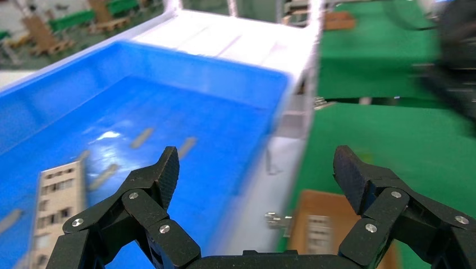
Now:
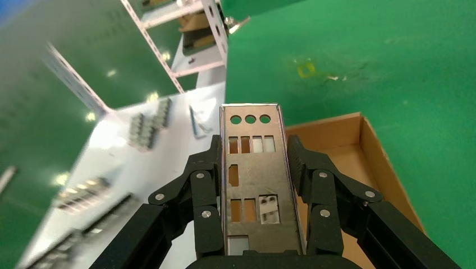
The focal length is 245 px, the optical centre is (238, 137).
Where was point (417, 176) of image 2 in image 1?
[413, 257]
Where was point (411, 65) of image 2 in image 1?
[438, 186]
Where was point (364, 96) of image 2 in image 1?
hidden
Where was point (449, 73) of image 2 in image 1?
[462, 202]
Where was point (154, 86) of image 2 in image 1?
hidden
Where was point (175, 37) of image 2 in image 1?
hidden
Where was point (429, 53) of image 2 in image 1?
[454, 182]
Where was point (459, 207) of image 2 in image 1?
out of view
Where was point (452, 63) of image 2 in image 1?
[467, 195]
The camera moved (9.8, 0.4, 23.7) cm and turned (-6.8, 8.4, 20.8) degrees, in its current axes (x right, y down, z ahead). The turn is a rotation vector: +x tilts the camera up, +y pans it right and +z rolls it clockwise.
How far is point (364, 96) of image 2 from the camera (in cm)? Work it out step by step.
Same point in image 1: hidden, so can't triangulate
Depth by eye ≈ 38.6 cm
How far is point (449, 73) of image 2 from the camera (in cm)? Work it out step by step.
Same point in image 1: (462, 202)
Lens distortion: small
Without the rotation = (462, 202) rotated by (6.8, -8.4, -20.8) degrees = (405, 99)
Disparity in x = 405 - 449 = -44 px
Pixels from centre = 405 - 238 = 167 px
Depth = (focal length × move right - pixels from centre × move ahead) / disparity = (245 × 9.8 - 167 × 23.7) / (-44) = (2401 - 3957.9) / (-44) = -1556.9 / (-44) = 35.4 cm
